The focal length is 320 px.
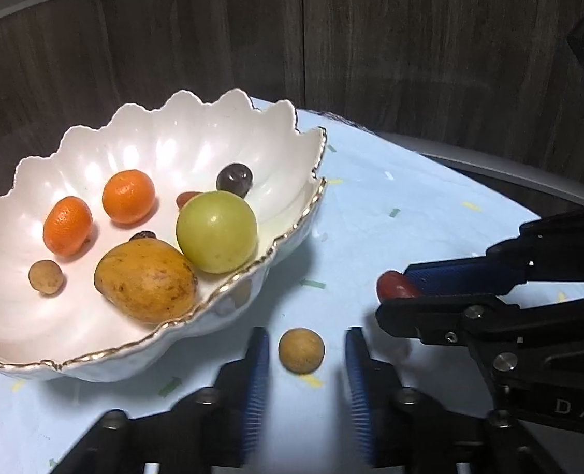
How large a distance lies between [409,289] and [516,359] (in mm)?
75

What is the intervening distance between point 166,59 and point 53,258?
40.5 centimetres

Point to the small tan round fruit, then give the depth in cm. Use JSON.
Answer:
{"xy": [302, 350], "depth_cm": 14.3}

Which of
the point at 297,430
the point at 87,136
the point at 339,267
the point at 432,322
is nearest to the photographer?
the point at 432,322

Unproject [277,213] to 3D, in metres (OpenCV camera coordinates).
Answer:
(-0.009, -0.015, 0.208)

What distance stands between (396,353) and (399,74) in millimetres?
374

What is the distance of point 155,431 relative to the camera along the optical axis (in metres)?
0.063

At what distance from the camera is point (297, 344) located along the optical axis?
0.144 meters

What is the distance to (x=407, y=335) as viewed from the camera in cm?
12.5

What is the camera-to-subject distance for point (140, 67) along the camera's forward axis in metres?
0.476

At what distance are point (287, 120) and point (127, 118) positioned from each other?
173 mm

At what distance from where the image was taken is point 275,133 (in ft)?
0.792

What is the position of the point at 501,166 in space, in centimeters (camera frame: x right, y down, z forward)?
(32.3, -11.4, 40.9)

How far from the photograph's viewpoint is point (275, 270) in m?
0.201

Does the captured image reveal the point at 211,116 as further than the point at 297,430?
Yes

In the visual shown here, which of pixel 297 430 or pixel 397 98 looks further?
pixel 397 98

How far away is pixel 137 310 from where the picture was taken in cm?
14.6

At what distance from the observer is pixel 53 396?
0.133 metres
